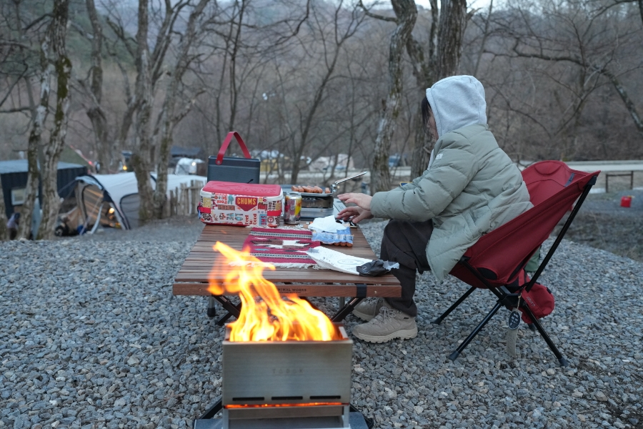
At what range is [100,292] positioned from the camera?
12.0ft

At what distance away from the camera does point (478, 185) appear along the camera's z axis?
2.53 m

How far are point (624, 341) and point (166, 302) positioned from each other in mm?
3028

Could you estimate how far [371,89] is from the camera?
15.9 meters

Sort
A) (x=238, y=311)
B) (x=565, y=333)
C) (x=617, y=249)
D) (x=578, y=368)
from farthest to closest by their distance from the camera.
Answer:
(x=617, y=249)
(x=565, y=333)
(x=578, y=368)
(x=238, y=311)

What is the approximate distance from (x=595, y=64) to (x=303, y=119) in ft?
29.8

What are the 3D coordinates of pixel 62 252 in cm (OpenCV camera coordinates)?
(-251, 37, 488)

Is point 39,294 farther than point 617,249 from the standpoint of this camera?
No

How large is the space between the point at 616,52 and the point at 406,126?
7.66 m

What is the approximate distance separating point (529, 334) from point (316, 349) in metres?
2.05

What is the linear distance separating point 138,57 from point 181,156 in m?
15.1

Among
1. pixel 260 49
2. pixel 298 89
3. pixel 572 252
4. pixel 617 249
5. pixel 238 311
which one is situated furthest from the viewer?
pixel 298 89

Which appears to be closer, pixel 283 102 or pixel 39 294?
pixel 39 294

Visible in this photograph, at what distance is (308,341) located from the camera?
5.27 ft

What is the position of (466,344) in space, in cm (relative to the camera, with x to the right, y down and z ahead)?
(78, 70, 272)

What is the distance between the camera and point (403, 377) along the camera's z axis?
255cm

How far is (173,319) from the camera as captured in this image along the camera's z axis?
3201mm

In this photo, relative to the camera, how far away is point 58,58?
833 centimetres

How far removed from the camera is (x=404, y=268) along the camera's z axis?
2680 mm

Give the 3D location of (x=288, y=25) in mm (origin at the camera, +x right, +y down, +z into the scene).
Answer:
(-865, -4923, 13094)

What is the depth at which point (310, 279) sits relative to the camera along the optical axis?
1.93 meters

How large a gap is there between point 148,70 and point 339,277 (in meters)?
11.4

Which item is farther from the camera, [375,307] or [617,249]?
[617,249]
